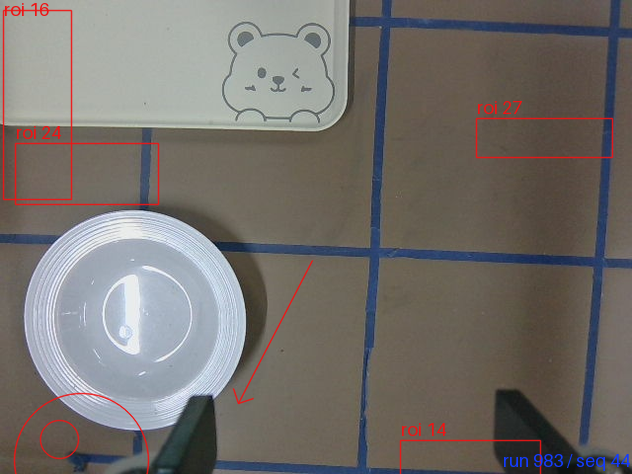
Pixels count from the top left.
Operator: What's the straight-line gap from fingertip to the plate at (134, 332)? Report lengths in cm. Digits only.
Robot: 38.8
